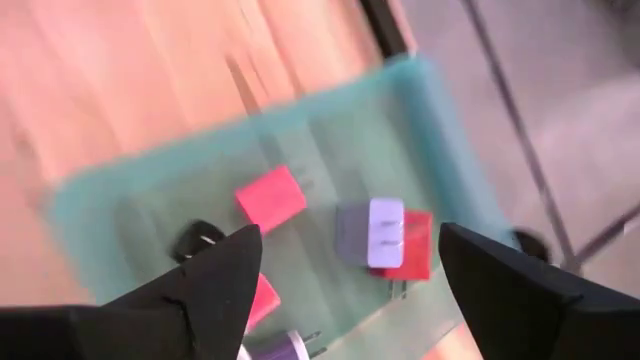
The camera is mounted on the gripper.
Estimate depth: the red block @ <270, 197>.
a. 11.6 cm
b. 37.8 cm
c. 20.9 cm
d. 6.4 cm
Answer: c
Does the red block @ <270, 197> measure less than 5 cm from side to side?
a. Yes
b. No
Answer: a
